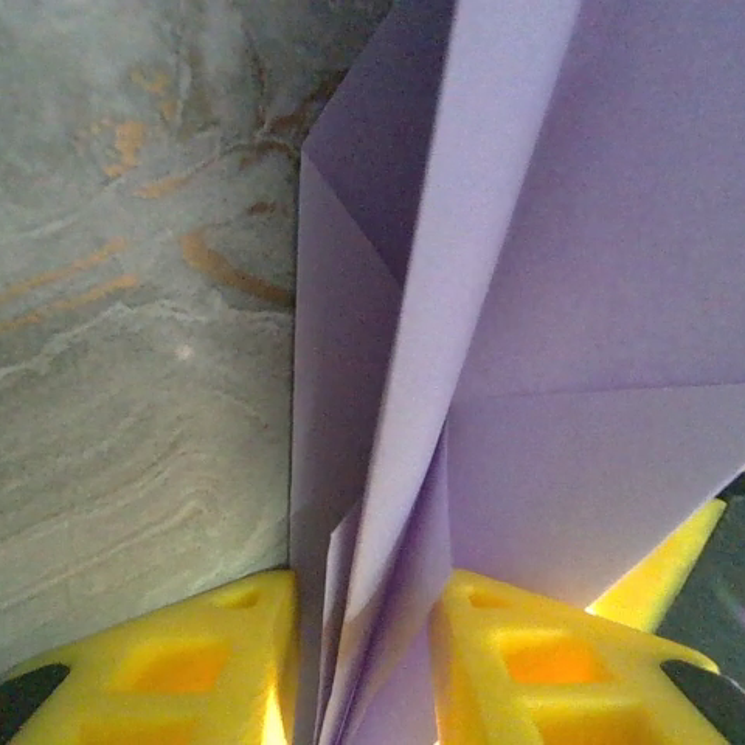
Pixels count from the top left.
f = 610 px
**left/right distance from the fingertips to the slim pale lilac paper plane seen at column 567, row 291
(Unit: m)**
That's 0.026 m right.

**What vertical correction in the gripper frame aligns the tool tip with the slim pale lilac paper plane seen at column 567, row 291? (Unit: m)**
It's 0.048 m up in the gripper's frame.

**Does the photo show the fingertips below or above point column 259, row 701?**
The fingertips appear above point column 259, row 701 in the photo.

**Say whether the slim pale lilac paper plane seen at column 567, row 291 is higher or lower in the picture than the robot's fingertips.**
The slim pale lilac paper plane seen at column 567, row 291 is higher in the picture.

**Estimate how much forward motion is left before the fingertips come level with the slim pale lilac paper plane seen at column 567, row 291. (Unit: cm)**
That'd be 0.6 cm.

